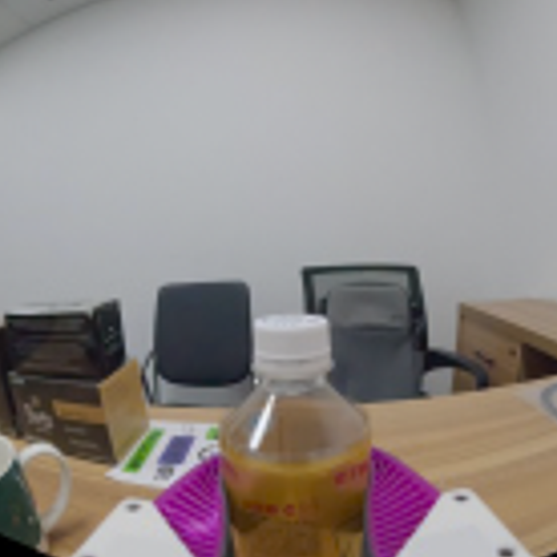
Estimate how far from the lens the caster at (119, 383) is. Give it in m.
I can't tell, because I don't see any caster.

